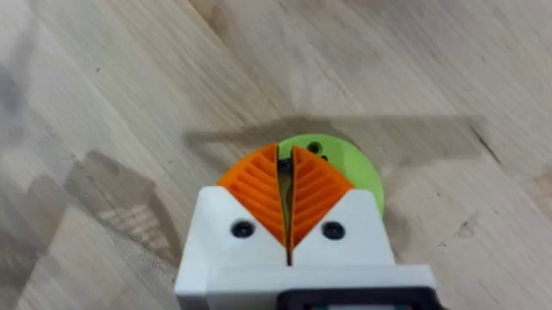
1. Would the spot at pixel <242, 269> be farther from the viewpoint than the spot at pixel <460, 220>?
No
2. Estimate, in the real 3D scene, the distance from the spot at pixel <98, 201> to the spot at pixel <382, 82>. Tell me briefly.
Best guess: 22.0 cm.
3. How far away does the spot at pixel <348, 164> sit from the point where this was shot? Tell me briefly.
The spot at pixel <348, 164> sits about 20.5 cm away.
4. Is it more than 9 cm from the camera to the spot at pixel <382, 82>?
Yes
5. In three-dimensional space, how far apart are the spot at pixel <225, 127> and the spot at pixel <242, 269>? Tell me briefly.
Approximately 12.6 cm.
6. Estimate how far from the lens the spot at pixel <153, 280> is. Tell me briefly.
Roughly 23.1 cm.
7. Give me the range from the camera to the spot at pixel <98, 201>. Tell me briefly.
I'd estimate 23.2 cm.
